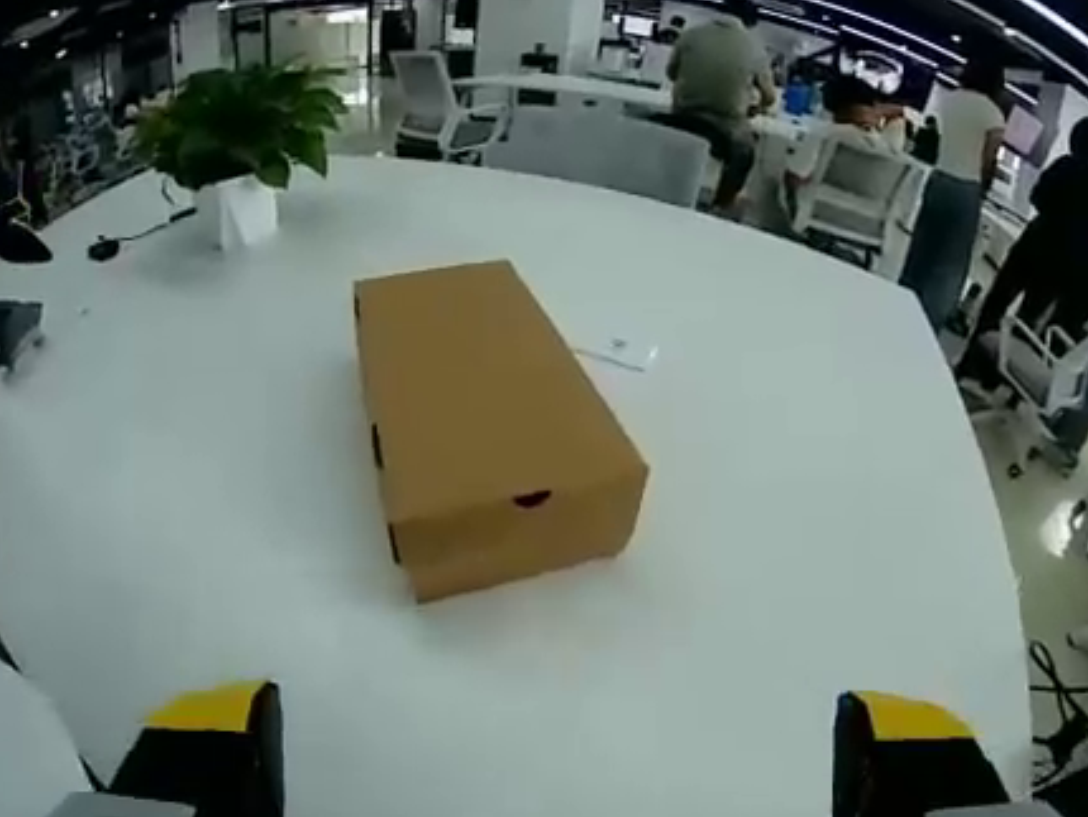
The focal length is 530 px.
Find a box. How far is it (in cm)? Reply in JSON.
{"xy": [512, 474], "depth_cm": 30.7}
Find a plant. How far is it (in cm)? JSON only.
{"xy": [254, 120], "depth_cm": 59.5}
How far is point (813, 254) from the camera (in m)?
0.889
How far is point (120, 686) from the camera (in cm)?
26.4
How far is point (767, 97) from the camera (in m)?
2.204
